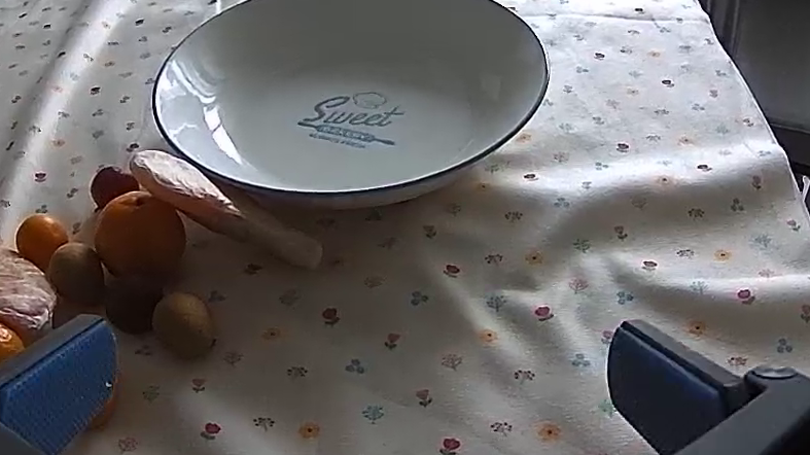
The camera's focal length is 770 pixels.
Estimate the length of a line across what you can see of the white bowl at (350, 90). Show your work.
Real size ≈ 20.6 cm
Opposite edges: (155, 112), (547, 72)
Size in pixels = √((547 - 155)² + (112 - 72)²) = 394 px
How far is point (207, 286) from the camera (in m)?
0.342
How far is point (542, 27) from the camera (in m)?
0.498
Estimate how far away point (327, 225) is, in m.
0.366
